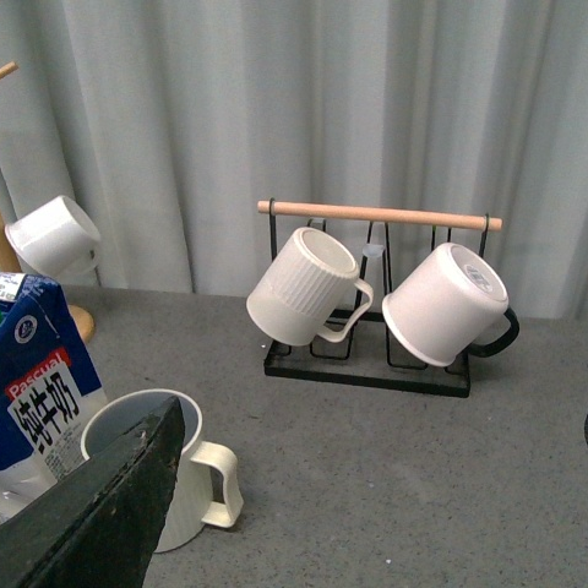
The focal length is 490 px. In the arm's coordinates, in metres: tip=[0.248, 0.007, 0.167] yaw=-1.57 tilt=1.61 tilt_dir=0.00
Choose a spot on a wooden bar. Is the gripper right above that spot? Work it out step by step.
Wooden bar: at (292, 208)
Where the gripper would land: below the picture
Offset right in the picture ≈ -0.055 m
Offset up in the picture ≈ 0.418 m
Picture right, in the arm's axes = (cos(yaw), sin(yaw)) = (cos(-1.57), sin(-1.57)) = (0.001, -1.000)
Picture up, in the arm's axes = (-sin(yaw), cos(yaw)) = (1.000, 0.001)
Move = offset right × picture right + offset up × picture up = -0.055 × (0.001, -1.000) + 0.418 × (1.000, 0.001) = (0.418, 0.055) m
Goal = tip + move = (0.248, 0.007) + (0.418, 0.055) = (0.666, 0.062) m
Length of the move = √(0.418² + 0.055²) = 0.422 m
Lined up (within 0.02 m)? 0.422 ≥ 0.02, so no
